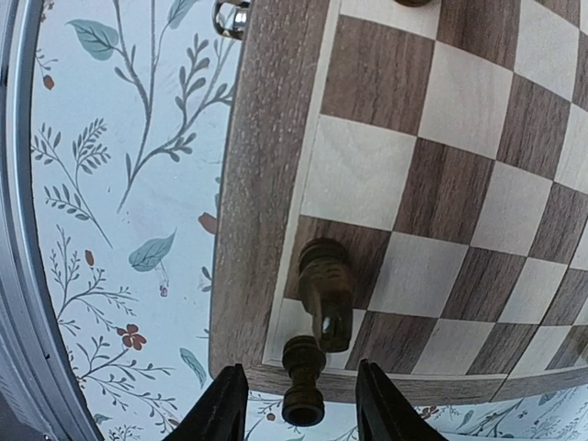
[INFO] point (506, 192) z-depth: 9.0 centimeters
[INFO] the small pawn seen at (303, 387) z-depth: 9.0 centimeters
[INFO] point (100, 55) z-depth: 10.1 centimeters
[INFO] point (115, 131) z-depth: 11.1 centimeters
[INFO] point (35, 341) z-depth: 15.5 centimeters
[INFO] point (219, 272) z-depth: 10.3 centimeters
